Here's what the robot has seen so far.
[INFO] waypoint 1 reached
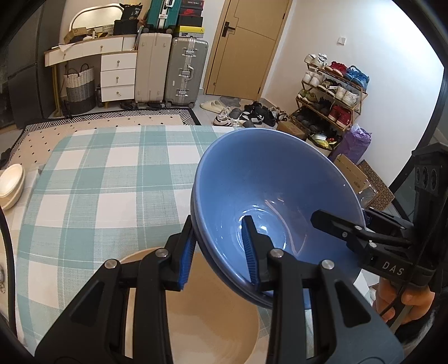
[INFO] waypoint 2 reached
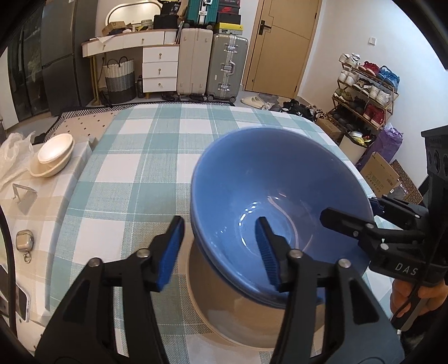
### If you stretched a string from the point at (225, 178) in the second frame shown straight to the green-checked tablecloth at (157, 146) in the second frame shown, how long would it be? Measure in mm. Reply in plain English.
The distance separating the point at (225, 178) in the second frame shown and the green-checked tablecloth at (157, 146) in the second frame shown is roughly 282 millimetres.

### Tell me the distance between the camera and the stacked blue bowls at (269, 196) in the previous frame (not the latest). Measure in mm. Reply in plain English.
Relative to the camera, the stacked blue bowls at (269, 196) in the previous frame (not the latest) sits at a depth of 225 millimetres.

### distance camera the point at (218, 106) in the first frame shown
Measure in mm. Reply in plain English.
The distance between the lens and the point at (218, 106) in the first frame shown is 2190 millimetres.

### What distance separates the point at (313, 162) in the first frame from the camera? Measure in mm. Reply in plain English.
The distance between the lens and the point at (313, 162) in the first frame is 216 millimetres.

